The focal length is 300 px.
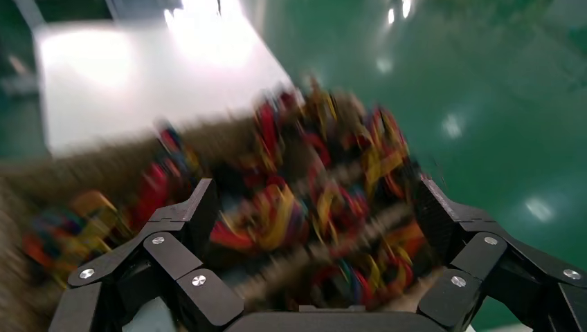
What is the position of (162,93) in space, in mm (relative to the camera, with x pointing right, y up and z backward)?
(-335, 193, -758)

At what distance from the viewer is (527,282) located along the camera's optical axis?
3.50 inches

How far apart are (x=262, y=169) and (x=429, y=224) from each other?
257 mm

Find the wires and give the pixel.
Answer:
(277,222)

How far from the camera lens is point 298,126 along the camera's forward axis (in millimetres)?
369

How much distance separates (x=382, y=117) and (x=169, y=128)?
25.4 cm

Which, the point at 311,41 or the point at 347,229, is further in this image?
the point at 311,41

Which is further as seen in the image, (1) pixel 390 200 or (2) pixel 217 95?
(2) pixel 217 95

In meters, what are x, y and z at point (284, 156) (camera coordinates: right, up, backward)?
(-0.014, 0.016, -0.375)

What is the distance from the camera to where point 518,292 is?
0.302ft

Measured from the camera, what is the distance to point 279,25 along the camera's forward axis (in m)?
2.325

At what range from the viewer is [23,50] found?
1.614 metres

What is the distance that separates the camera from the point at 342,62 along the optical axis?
2.152m

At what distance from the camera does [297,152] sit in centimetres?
36.7

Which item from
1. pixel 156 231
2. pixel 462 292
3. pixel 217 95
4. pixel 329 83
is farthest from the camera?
pixel 329 83

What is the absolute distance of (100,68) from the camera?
773 mm

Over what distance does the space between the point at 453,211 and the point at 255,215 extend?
0.198 metres

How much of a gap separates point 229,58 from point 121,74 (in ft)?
0.939
